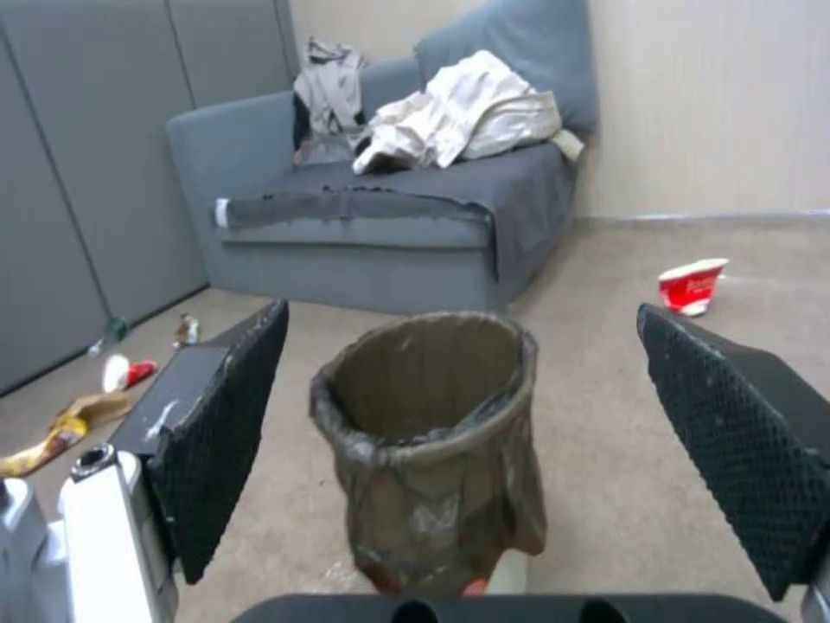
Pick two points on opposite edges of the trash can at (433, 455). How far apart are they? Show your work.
Actual size: about 20.9 cm
Opposite edges: (333, 460), (535, 450)
Apparent size = sqrt((535 - 333)^2 + (460 - 450)^2) = 202 px
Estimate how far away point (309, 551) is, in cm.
65.5
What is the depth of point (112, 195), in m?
1.596
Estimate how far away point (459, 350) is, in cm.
57.9
